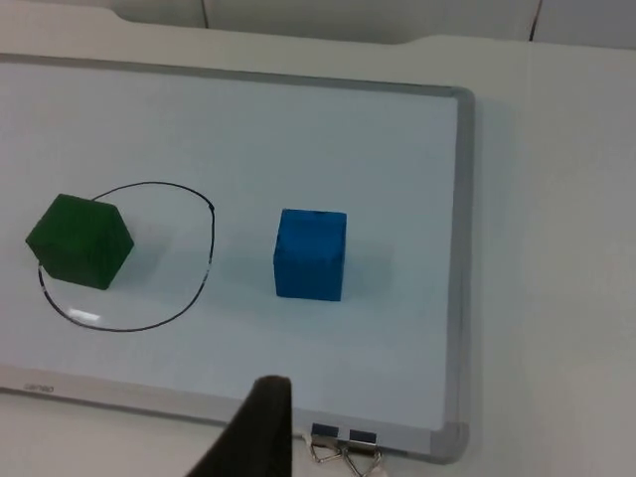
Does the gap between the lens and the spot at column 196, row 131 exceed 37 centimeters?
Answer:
Yes
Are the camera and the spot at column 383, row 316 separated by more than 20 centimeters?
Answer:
Yes
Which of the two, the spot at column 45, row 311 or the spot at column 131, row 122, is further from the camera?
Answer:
The spot at column 131, row 122
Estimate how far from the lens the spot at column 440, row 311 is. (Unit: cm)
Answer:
46.3 centimeters
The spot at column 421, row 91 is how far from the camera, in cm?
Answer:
63.7 centimeters
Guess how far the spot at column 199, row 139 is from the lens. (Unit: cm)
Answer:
59.9 centimeters
